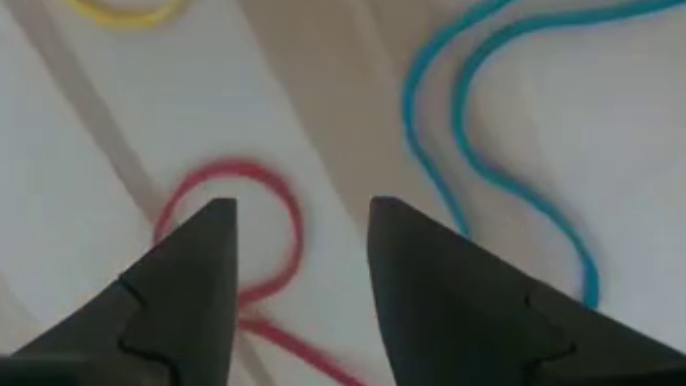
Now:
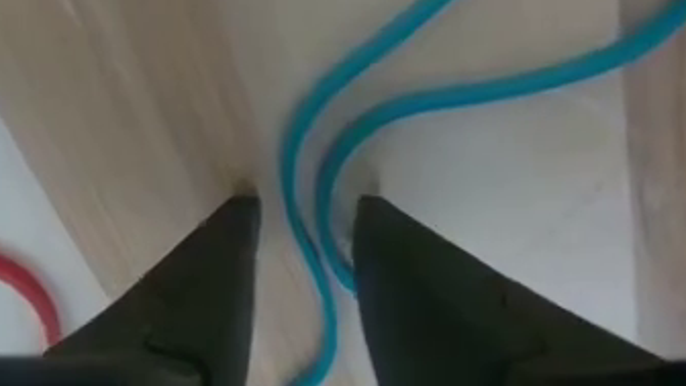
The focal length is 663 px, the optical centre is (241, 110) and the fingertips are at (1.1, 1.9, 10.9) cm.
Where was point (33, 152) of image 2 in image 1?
[289, 83]
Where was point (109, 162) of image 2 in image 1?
[344, 84]
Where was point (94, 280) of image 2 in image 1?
[330, 183]
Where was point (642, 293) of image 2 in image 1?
out of view
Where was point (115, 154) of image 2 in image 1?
[349, 77]
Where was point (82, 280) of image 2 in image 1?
[321, 184]
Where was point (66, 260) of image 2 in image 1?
[310, 170]
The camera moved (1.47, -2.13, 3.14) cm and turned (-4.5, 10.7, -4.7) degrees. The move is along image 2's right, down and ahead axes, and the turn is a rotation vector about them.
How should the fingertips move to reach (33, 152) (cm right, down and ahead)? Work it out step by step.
Same point in image 1: (289, 83)
Lens distortion: small
Corrected for the turn = (289, 83) rotated by (4.5, -10.7, 4.7) degrees = (169, 29)
Disparity in x = 169 - 33 = 136 px
Pixels from centre = 169 - 241 = -72 px
Depth = (focal length · move right - pixels from centre · move ahead) / disparity = (663 · 1.47 - (-72) · 3.14) / 136 = (974.61 - (-226.08)) / 136 = 1200.69 / 136 = 8.8 cm
Right of the camera = (x - centre x) · depth / focal length = (33 - 241) · 8.8 / 663 = -2.8 cm
Down from the camera = (y - centre y) · depth / focal length = (152 - 110) · 8.8 / 663 = 0.6 cm
From the fingertips = (right, down, depth) - fingertips = (-2.8, 0.6, 8.8) - (1.1, 1.9, 10.9) = (-3.9, -1.3, -2.1) cm
If I closed now, would that point be between the fingertips? no
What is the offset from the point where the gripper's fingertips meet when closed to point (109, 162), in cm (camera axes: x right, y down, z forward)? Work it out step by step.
Same point in image 1: (344, 84)
Lens distortion: small
Corrected for the turn = (344, 84) rotated by (4.5, -10.7, 4.7) degrees = (224, 36)
Disparity in y = 36 - 162 = -126 px
Pixels from centre = 36 - 110 = -74 px
Depth = (focal length · move down - pixels from centre · move ahead) / disparity = (663 · (-2.13) - (-74) · 3.14) / (-126) = (-1412.19 - (-232.36)) / (-126) = -1179.83 / (-126) = 9.4 cm
Right of the camera = (x - centre x) · depth / focal length = (109 - 241) · 9.4 / 663 = -1.9 cm
Down from the camera = (y - centre y) · depth / focal length = (162 - 110) · 9.4 / 663 = 0.7 cm
From the fingertips = (right, down, depth) - fingertips = (-1.9, 0.7, 9.4) - (1.1, 1.9, 10.9) = (-3.0, -1.2, -1.5) cm
If I closed now, would that point be between the fingertips? maybe
